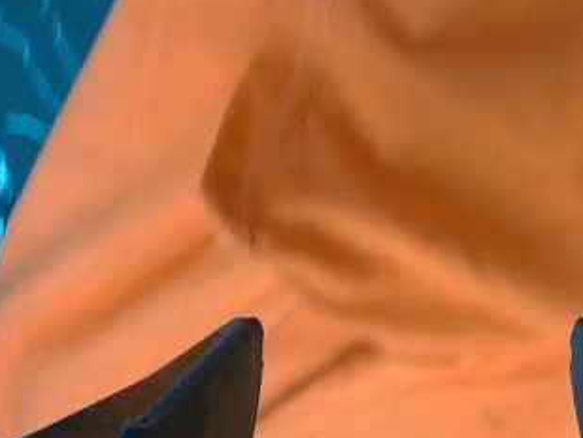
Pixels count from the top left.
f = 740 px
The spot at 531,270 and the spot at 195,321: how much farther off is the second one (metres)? 0.083 m
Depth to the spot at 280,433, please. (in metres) 0.266 m
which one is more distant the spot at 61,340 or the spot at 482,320 the spot at 61,340
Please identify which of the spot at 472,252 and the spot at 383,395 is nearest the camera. the spot at 472,252
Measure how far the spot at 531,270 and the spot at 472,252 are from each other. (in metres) 0.015 m
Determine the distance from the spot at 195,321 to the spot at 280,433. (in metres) 0.052 m
